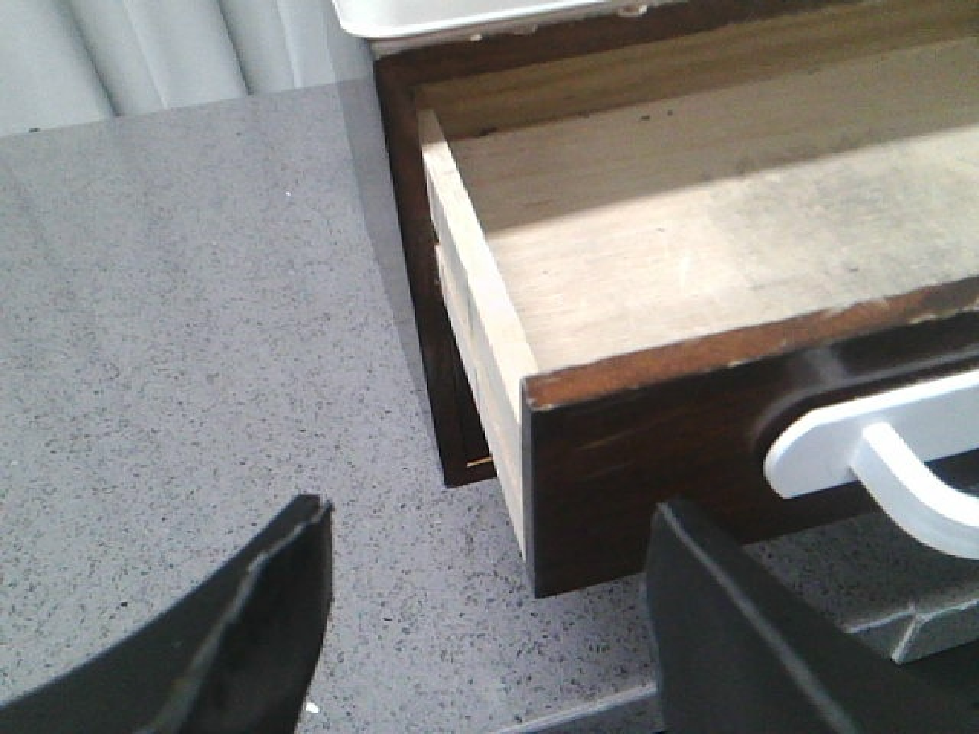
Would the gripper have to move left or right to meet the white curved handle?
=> From the hand's current position, the white curved handle is to the right.
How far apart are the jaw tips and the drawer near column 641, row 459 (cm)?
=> Distance from the claw tips to the drawer is estimated at 6.4 centimeters.
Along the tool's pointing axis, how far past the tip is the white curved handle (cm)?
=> Along the gripper's pointing direction, the white curved handle lies ahead of the fingertips by 4.9 centimeters.
